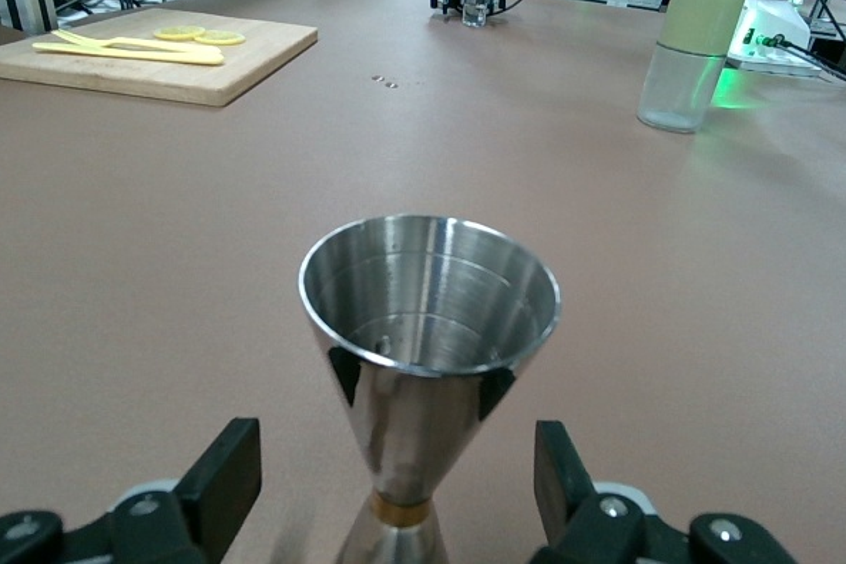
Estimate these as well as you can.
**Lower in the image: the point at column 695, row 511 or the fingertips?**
the point at column 695, row 511

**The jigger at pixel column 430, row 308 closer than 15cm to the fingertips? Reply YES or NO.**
YES

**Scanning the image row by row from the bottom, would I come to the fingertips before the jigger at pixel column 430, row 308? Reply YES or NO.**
YES

